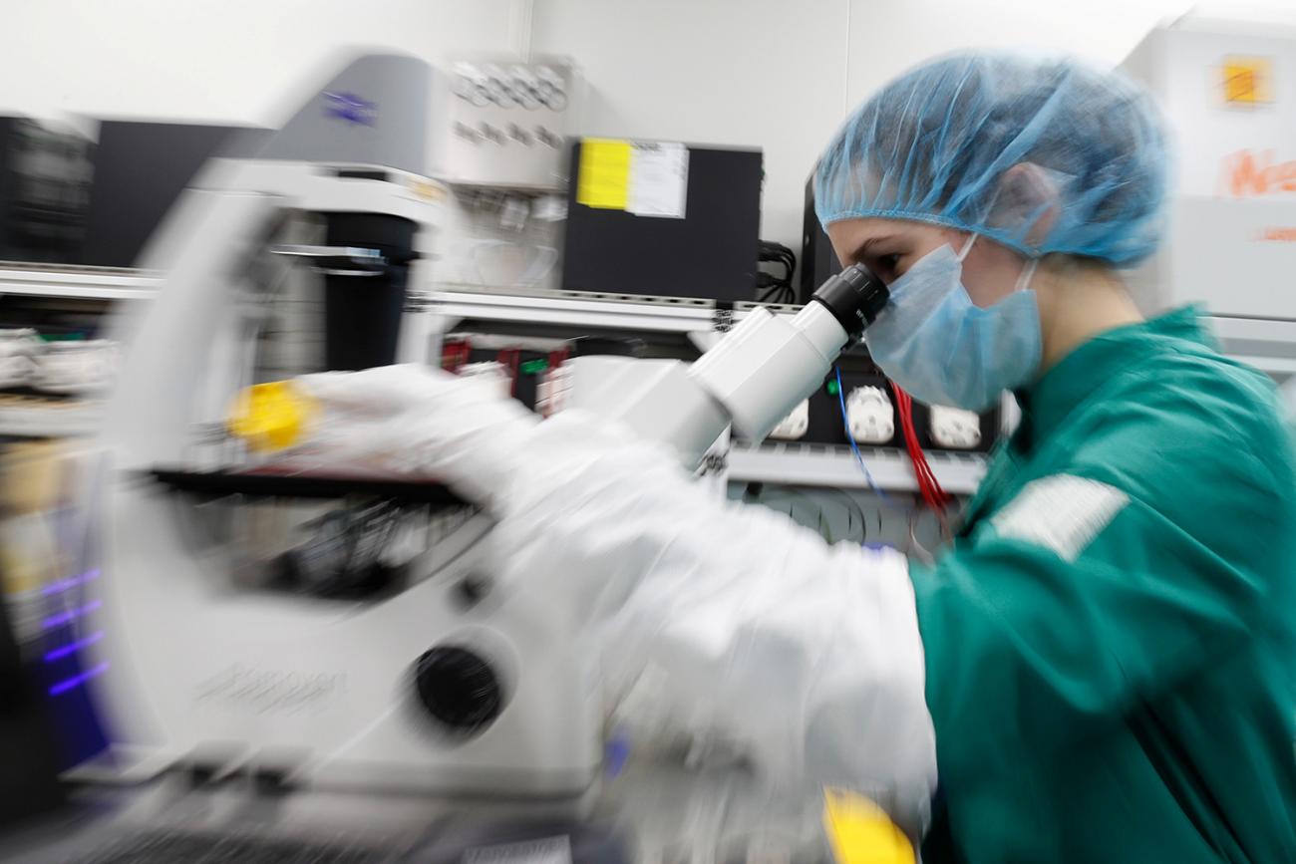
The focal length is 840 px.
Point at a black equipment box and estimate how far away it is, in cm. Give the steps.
Position in the image: (672, 240)
Edge pixels: (562, 263), (760, 211)
Apparent size = √((760 - 562)² + (263 - 211)²) = 205 px
Physical size ≈ 30.5 cm
Distance = focal length · physical size / apparent size = 840 · 30.5 / 205 = 125.0 cm
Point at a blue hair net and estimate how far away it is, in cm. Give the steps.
Position in the image: (1007, 155)
Edge pixels: (828, 145), (1165, 168)
Apparent size = √((1165 - 828)² + (168 - 145)²) = 338 px
Physical size ≈ 26.0 cm
Distance = focal length · physical size / apparent size = 840 · 26.0 / 338 = 64.6 cm
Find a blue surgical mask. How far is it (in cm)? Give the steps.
Position in the image: (955, 336)
Edge pixels: (877, 316), (1040, 358)
Apparent size = √((1040 - 877)² + (358 - 316)²) = 168 px
Physical size ≈ 13.5 cm
Distance = focal length · physical size / apparent size = 840 · 13.5 / 168 = 67.5 cm
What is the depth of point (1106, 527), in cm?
43.3
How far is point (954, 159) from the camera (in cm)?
64.2
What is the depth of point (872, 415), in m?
1.303
